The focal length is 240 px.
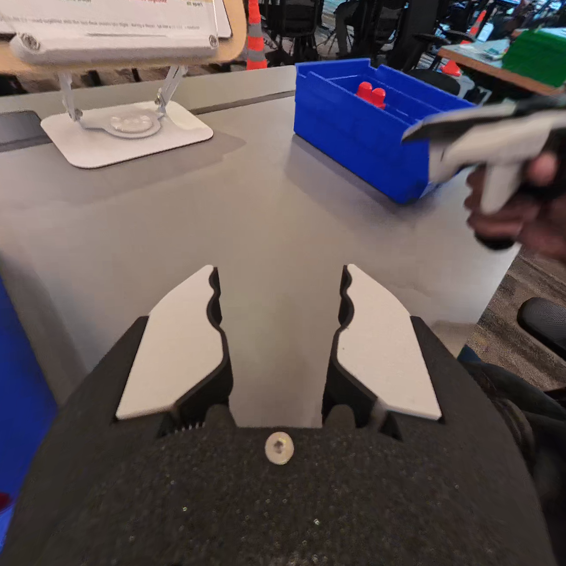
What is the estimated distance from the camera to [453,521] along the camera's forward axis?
40 millimetres

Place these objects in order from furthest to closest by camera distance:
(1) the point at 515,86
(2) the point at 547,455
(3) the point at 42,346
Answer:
(1) the point at 515,86 → (2) the point at 547,455 → (3) the point at 42,346

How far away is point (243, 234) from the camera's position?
0.302m

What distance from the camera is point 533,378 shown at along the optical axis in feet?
3.378

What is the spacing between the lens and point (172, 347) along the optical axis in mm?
76

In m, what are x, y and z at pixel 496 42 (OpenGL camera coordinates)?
(1.430, 1.612, -1.590)

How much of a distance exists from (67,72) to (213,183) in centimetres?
17.8

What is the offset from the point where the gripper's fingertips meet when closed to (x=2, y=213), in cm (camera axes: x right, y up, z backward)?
(-31.5, 6.8, -12.5)

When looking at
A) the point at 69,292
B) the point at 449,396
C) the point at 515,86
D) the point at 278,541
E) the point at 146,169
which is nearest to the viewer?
the point at 278,541

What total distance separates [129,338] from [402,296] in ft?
0.915

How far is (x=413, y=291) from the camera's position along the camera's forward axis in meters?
0.287

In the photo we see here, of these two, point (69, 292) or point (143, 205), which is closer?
point (69, 292)

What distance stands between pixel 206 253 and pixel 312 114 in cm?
33.2

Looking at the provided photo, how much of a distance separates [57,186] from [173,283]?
22.1 cm

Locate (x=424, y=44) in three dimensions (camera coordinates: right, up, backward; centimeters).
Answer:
(93.4, 156.6, -156.2)

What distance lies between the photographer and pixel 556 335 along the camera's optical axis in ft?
1.008

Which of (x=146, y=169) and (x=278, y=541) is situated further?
(x=146, y=169)

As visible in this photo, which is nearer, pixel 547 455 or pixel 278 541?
pixel 278 541

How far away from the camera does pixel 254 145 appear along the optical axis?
43.1 centimetres

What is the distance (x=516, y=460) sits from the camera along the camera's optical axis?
0.166 feet

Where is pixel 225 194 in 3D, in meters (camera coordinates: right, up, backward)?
(-0.082, 0.127, -0.342)

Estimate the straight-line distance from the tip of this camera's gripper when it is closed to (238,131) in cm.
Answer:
42.2

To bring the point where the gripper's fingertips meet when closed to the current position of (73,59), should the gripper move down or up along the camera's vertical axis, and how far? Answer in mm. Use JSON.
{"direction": "up", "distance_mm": 217}

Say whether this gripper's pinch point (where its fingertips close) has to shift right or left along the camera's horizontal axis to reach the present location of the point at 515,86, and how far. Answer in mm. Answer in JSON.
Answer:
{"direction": "right", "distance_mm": 1151}

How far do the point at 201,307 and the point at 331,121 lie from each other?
429 millimetres

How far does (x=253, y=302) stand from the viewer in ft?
0.817

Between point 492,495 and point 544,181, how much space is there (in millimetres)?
224
